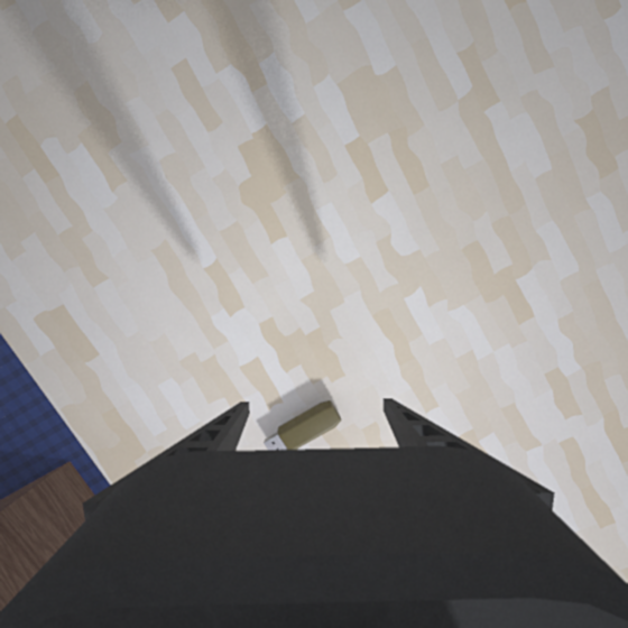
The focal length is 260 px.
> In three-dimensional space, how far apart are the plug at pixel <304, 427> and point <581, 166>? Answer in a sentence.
That's roughly 228 mm.
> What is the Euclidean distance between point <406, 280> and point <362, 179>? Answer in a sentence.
My estimate is 66 mm.
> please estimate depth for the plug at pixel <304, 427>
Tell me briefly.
Close to 163 mm.
